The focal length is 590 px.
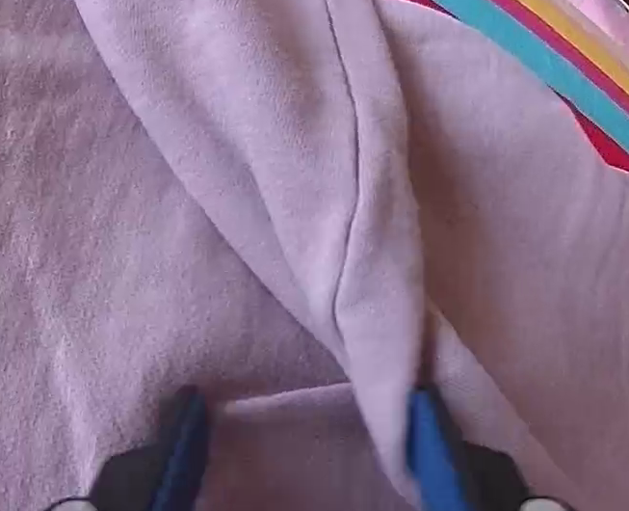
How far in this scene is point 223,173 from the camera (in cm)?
15.0

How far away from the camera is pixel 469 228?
0.203 m

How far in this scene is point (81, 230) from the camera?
0.134 m

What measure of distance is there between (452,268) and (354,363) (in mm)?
71

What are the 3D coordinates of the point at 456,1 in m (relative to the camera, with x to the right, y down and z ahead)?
(0.087, -0.156, 0.336)

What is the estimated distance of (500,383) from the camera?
18.0 cm

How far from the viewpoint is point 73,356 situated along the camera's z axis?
0.391 ft

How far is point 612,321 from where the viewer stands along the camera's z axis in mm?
221

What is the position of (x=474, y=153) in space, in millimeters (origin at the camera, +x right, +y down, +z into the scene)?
(60, -38, 215)

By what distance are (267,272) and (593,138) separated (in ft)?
0.914

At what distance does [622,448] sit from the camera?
197 millimetres

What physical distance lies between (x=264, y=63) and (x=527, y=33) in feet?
0.971

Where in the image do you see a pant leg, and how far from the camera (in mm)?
[255,75], 150 mm

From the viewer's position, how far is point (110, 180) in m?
0.145

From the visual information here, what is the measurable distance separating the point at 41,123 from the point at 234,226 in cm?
5.8

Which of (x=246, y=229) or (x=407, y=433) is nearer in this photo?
(x=407, y=433)

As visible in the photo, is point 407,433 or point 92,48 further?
point 92,48

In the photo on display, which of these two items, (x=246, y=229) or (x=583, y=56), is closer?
(x=246, y=229)
